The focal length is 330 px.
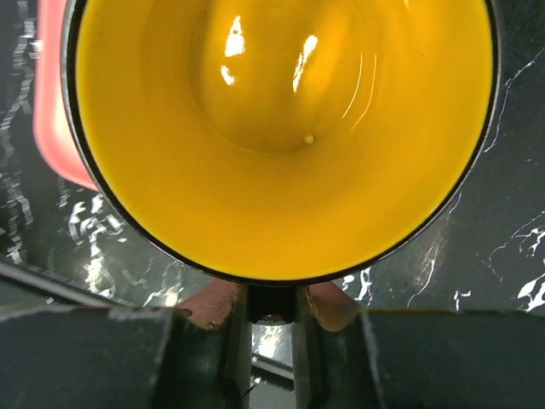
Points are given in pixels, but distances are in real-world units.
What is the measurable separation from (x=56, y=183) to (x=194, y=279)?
139mm

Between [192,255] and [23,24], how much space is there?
0.26 metres

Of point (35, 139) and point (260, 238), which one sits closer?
point (260, 238)

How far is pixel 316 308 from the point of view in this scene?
79 millimetres

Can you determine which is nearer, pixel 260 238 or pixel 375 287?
pixel 260 238

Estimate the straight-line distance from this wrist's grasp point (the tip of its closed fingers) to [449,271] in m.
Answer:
0.16

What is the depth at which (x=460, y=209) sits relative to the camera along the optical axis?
22.6cm

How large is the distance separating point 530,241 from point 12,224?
417 mm

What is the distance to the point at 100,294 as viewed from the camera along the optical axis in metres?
0.31

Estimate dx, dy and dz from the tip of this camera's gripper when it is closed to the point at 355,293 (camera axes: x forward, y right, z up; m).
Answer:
(0.111, 0.064, -0.047)

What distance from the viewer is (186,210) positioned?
0.09 m

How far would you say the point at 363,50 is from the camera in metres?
0.12

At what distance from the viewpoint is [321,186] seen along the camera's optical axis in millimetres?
112

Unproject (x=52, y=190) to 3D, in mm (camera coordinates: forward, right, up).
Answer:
(277, -188, 15)

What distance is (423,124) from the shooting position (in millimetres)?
88

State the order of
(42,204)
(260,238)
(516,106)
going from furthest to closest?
(42,204)
(516,106)
(260,238)

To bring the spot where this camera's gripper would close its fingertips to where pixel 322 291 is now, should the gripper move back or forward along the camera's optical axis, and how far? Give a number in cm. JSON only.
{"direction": "back", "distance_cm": 5.8}

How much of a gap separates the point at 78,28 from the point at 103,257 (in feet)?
0.88

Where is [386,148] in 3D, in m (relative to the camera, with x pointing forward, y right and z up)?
(0.102, 0.034, 0.018)

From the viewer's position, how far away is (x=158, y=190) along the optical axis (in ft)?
0.29

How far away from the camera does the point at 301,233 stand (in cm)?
9.6

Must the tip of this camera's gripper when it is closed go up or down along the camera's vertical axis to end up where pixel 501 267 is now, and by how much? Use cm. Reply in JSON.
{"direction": "down", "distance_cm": 2.3}

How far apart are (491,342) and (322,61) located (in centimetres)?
12.2

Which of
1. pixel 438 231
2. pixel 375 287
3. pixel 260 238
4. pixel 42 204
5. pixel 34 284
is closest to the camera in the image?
pixel 260 238

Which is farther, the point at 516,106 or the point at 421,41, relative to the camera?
the point at 516,106

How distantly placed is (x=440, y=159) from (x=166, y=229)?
0.07m

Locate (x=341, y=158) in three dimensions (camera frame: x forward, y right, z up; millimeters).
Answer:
(117, 23, 17)
